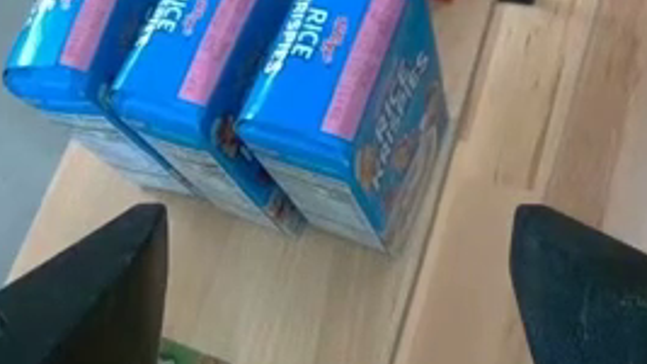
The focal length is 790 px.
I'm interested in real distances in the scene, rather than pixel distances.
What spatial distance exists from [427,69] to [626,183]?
0.792ft

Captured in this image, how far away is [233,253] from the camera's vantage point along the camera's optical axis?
14.64 inches

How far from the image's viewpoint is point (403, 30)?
263mm

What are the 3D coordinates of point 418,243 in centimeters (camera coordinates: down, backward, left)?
(2.7, -35.5, -4.1)

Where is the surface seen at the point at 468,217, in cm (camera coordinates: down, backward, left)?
(2.1, -50.6, -9.1)

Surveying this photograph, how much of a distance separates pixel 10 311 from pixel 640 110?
491 millimetres

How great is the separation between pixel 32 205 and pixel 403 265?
1.415 meters

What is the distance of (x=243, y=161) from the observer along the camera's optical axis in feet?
0.963

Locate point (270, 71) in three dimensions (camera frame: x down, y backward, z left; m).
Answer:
(-0.036, -0.255, 0.018)

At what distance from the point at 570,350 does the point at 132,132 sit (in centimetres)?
23.7

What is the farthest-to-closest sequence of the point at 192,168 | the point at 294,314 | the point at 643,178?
the point at 643,178, the point at 294,314, the point at 192,168

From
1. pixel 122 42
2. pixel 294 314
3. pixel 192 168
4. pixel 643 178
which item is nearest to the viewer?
pixel 122 42

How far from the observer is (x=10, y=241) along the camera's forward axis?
159.6 centimetres

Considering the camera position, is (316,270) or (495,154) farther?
(495,154)

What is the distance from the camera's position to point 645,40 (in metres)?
0.518

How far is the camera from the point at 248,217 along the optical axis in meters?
0.359

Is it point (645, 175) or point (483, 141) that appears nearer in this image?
point (645, 175)

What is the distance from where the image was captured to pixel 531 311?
0.102 metres

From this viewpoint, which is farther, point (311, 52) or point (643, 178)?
point (643, 178)

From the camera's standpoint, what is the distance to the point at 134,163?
0.347 metres

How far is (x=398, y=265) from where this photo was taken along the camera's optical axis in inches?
13.89

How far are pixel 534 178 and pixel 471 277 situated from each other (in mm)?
75

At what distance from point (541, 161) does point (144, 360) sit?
0.443m
